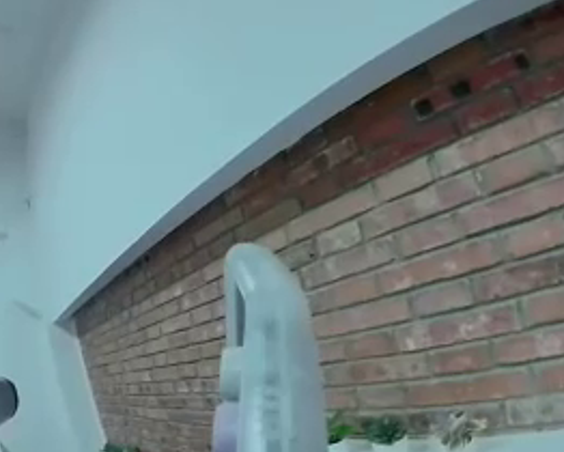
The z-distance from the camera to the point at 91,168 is 1.22 metres.
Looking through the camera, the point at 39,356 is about 1.70 metres away.
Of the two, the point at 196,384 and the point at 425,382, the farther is the point at 196,384.
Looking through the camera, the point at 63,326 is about 1.85 metres away.
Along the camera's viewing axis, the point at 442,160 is 0.56 metres out.
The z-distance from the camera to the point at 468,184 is 0.53 metres.
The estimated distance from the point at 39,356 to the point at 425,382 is 2.25 metres.
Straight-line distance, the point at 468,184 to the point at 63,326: 2.33 metres.
